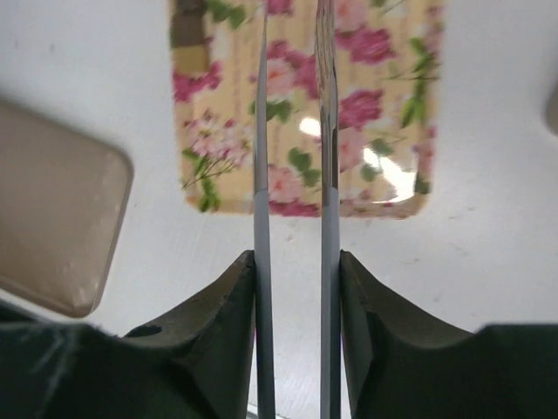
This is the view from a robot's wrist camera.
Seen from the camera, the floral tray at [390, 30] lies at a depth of 29.2 cm.
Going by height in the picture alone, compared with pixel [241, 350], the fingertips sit higher.
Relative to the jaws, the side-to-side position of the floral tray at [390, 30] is 7.0 cm to the right.
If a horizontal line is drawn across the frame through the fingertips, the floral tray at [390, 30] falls above it.
